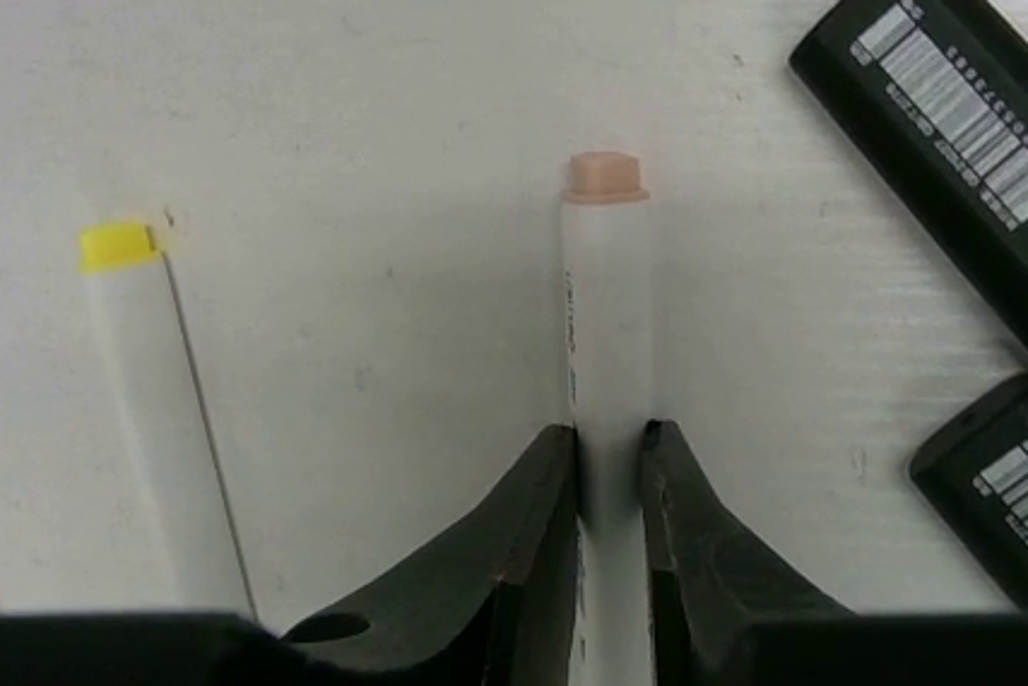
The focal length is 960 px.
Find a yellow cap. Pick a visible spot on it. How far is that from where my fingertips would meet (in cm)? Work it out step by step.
Where the fingertips would meet: pixel (614, 445), depth ≈ 14.9 cm
Yellow cap: pixel (116, 244), depth ≈ 15.4 cm
Ahead = object depth - fingertip depth = 15.4 - 14.9 = 0.5 cm
Right of the fingertips ≈ -8.1 cm
Down from the fingertips ≈ -3.2 cm
Straight-line distance = √(ahead² + right² + down²) = √(0.5² + (-8.1)² + (-3.2)²) = 8.7 cm
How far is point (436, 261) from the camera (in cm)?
15.1
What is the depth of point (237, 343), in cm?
15.9
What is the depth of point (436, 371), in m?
0.154
